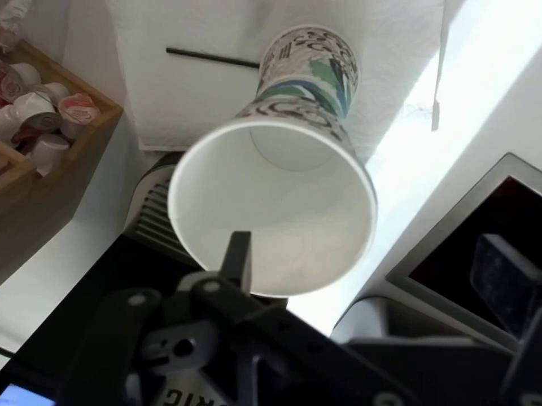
closer to camera (pixel (17, 26) vs pixel (130, 337)):
pixel (130, 337)
distance between pixel (17, 26) and pixel (437, 233):
17in
pixel (389, 261) to pixel (127, 98) straight line:
13in
pixel (389, 261) z-depth:
18in
